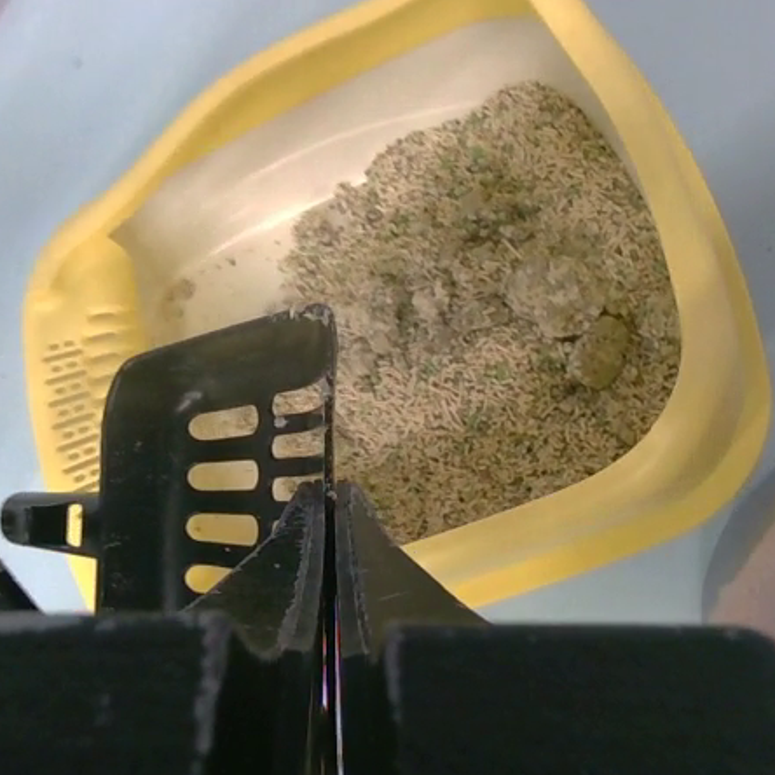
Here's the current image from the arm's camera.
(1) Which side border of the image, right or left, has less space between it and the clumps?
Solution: Right.
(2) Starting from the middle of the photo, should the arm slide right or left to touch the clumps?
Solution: Right.
